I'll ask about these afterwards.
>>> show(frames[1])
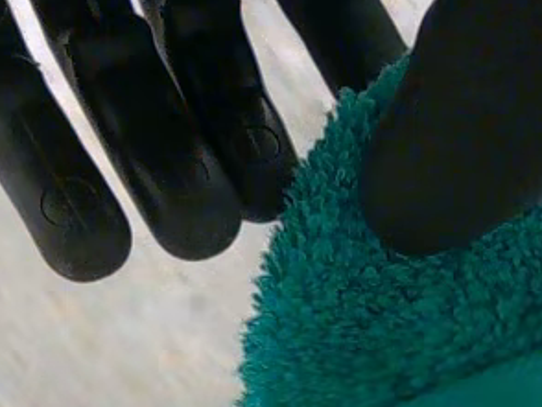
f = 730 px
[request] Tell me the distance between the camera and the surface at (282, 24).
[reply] 0.634 m
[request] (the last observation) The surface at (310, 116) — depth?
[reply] 0.600 m
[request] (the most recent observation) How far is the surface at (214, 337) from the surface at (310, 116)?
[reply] 0.200 m
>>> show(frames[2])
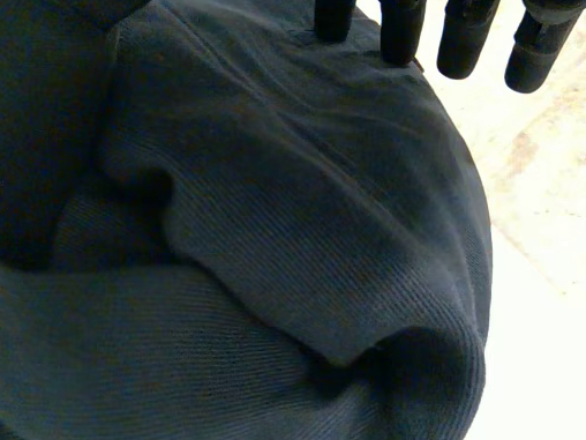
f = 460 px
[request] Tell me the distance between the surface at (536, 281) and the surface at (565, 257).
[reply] 0.082 m
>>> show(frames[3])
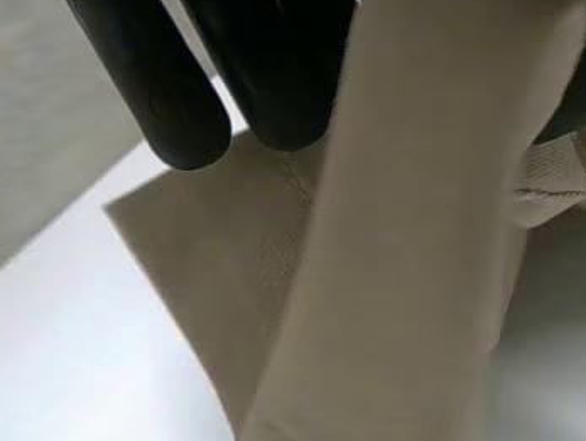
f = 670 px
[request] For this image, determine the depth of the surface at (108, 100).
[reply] 0.619 m
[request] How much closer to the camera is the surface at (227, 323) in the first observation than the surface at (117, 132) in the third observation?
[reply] 0.104 m
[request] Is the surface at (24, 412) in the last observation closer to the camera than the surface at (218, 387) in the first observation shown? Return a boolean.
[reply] true
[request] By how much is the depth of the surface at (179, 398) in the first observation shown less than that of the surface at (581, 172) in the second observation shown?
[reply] 0.082 m
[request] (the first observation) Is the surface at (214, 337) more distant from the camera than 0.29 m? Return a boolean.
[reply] true
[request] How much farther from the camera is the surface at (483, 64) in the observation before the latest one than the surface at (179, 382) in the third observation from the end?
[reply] 0.154 m
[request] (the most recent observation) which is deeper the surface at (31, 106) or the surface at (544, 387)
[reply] the surface at (31, 106)
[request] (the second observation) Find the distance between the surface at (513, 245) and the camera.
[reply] 0.631 m
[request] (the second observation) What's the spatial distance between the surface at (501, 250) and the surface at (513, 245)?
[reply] 0.098 m
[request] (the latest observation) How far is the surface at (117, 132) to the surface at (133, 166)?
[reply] 0.053 m
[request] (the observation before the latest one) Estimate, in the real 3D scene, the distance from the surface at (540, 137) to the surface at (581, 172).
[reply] 0.072 m
